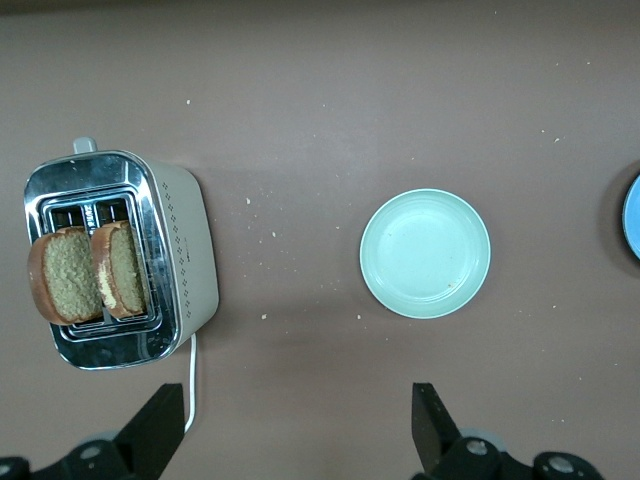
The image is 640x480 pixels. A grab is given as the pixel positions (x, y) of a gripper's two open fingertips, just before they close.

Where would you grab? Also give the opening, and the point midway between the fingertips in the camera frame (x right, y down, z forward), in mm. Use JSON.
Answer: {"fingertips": [[357, 244], [413, 246]], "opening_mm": 86, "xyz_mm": [96, 2, 602]}

